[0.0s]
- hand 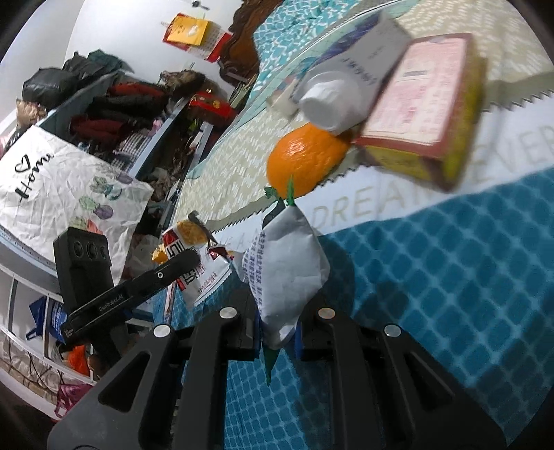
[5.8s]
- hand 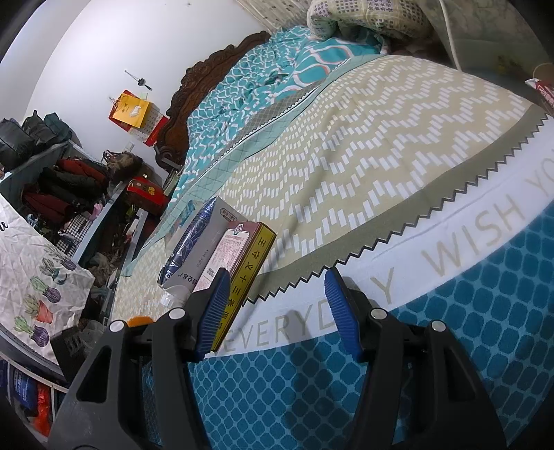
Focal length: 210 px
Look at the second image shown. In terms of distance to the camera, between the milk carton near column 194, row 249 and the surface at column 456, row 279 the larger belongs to the milk carton near column 194, row 249.
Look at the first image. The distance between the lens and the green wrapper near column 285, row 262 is 3.1 in.
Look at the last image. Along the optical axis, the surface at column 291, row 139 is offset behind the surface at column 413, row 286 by 8.4 in.
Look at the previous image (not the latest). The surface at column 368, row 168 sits 4.9 in from the camera.
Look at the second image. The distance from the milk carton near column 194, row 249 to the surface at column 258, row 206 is 3.6 in.
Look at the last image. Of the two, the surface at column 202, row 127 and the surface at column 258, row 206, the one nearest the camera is the surface at column 258, row 206.
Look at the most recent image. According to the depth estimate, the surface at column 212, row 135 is 41.0 in from the camera.
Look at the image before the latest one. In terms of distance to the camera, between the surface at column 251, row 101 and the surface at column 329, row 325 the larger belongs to the surface at column 251, row 101.
